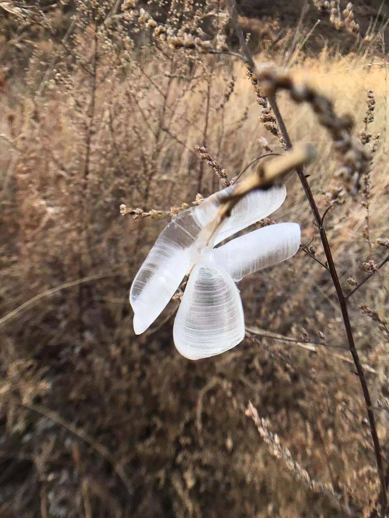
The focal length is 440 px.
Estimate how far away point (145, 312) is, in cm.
14.4
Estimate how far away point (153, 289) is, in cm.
14.3
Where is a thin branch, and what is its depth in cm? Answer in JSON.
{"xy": [252, 163], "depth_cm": 15.5}
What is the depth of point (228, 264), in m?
0.148
